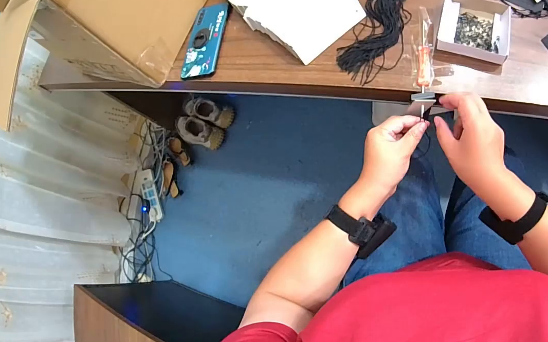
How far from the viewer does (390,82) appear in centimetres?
40.2

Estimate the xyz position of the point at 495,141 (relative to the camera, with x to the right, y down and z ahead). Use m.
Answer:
(0.263, -0.030, 0.313)

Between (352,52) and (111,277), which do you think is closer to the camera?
(352,52)

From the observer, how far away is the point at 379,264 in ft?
1.665

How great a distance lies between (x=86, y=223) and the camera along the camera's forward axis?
3.737 feet

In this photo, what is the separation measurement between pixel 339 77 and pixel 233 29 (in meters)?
0.226

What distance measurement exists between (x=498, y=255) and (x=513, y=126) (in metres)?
0.814

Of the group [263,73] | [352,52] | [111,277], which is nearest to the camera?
[352,52]

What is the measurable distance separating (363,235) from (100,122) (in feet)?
3.909

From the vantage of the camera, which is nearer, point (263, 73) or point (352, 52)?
point (352, 52)

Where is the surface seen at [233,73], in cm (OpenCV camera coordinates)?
(-7.1, -15.5, 50.2)

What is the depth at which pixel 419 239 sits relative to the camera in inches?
20.09

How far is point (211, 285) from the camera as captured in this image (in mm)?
1265

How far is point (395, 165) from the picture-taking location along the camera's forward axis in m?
0.383

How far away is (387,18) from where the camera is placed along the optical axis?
411 mm

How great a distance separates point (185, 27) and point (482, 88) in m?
0.525

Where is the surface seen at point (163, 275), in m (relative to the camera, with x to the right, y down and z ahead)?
(-0.518, 0.470, 1.325)

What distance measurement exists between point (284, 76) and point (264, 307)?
0.324m

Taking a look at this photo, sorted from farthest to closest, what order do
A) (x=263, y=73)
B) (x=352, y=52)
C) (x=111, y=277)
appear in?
(x=111, y=277), (x=263, y=73), (x=352, y=52)

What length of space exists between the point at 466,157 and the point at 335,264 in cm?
21.3

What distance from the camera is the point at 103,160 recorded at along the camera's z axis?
1.152 m

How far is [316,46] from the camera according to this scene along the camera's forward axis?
44.5 cm
